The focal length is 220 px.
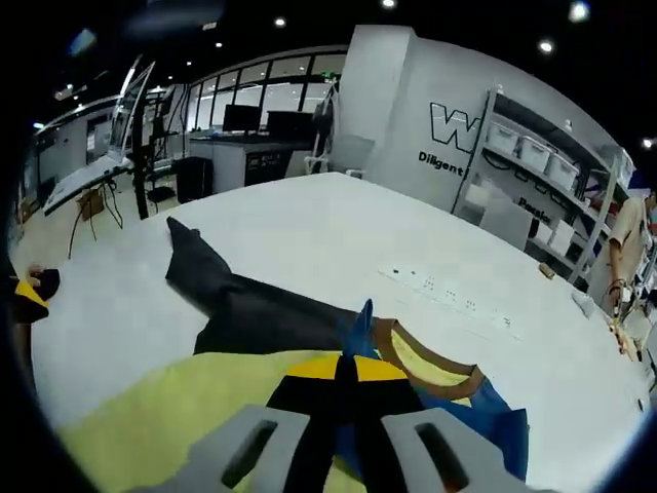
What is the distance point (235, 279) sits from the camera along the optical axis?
0.762ft

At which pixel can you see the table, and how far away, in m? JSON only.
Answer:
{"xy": [307, 221], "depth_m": 0.447}

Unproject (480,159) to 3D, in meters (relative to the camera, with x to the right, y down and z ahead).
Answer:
(1.524, -1.067, 1.820)

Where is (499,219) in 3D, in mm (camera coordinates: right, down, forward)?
(1218, -296, 1321)

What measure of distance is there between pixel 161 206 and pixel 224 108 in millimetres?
3343

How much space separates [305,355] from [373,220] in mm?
404

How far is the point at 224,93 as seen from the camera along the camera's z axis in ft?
11.191

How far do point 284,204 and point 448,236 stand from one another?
0.448 metres

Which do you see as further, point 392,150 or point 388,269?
point 392,150

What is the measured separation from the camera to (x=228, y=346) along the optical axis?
0.167 m

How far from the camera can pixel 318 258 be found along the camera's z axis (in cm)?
34.0

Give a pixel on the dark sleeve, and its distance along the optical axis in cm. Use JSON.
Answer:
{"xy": [247, 304], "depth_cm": 21.5}

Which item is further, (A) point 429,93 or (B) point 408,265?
(A) point 429,93

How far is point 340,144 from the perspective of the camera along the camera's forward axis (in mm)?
2043

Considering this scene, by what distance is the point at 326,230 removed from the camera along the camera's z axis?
0.427 meters

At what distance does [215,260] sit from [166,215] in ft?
0.868

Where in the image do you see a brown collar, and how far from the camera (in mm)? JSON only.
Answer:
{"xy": [431, 367], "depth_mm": 200}

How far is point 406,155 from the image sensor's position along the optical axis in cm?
220.5

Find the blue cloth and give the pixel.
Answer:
[358, 325]

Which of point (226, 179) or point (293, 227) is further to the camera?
point (226, 179)

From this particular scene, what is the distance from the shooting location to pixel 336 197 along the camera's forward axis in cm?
62.0
